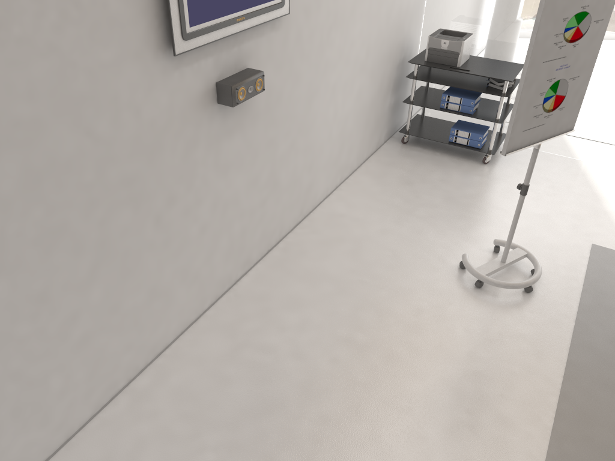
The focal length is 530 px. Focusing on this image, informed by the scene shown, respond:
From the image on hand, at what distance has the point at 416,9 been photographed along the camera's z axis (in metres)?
5.22

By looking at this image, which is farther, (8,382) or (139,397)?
(139,397)

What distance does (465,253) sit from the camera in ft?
13.2

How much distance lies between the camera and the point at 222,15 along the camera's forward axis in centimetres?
264

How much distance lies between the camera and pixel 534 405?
9.51ft

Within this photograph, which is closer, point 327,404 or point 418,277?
point 327,404

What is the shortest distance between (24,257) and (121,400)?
1.11m

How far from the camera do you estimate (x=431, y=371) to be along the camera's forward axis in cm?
308

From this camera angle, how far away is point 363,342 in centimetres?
325

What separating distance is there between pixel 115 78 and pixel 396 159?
11.3 feet

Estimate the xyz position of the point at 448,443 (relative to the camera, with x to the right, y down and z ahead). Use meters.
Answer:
(0.71, 1.08, 2.69)

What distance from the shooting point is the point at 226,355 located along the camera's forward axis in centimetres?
314

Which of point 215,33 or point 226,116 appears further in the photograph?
point 226,116

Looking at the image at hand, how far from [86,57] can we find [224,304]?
73.2 inches

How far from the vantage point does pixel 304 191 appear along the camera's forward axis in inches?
166

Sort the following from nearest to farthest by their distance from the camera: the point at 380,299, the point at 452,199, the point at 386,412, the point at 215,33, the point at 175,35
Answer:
the point at 175,35
the point at 215,33
the point at 386,412
the point at 380,299
the point at 452,199

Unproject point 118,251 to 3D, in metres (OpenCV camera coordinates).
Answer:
(-0.91, 0.10, 2.57)

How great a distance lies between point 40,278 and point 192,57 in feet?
4.10

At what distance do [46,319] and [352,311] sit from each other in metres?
1.85

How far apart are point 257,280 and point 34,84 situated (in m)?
2.08

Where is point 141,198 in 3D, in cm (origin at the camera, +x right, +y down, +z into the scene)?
(-81, -15, 260)

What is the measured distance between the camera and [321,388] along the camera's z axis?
296 centimetres

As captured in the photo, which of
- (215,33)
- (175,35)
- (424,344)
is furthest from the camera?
(424,344)
